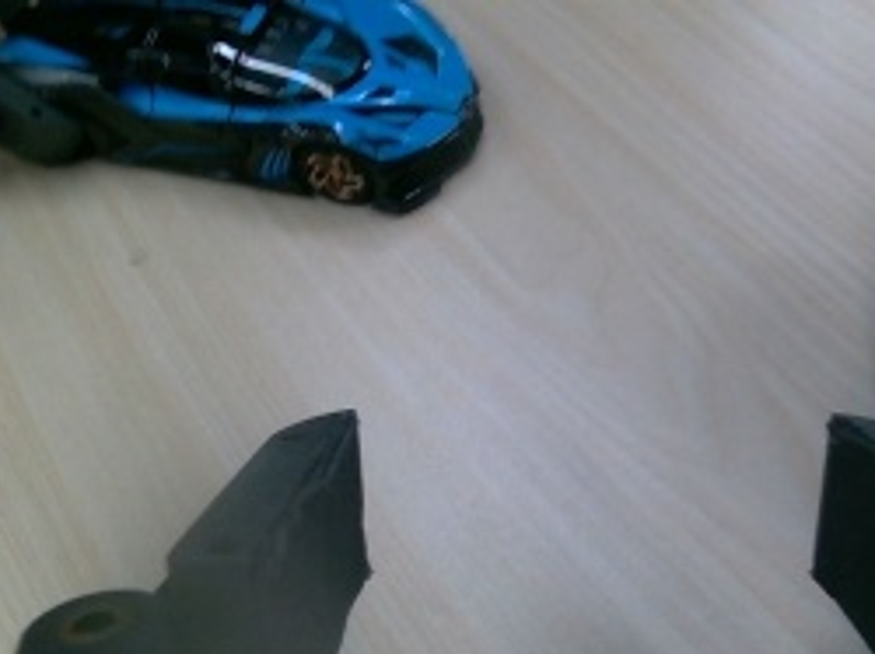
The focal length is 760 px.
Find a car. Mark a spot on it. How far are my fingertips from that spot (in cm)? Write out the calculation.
Where the fingertips would meet: at (583, 463), depth ≈ 11.2 cm
Car: at (306, 96), depth ≈ 21.3 cm
Ahead = object depth − fingertip depth = 21.3 − 11.2 = 10.1 cm
Right of the fingertips ≈ -7.0 cm
Down from the fingertips ≈ -9.7 cm
Straight-line distance = √(ahead² + right² + down²) = √(10.1² + (-7.0)² + (-9.7)²) = 15.7 cm
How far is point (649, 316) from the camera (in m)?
0.203
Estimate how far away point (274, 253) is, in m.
0.215
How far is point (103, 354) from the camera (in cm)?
19.9
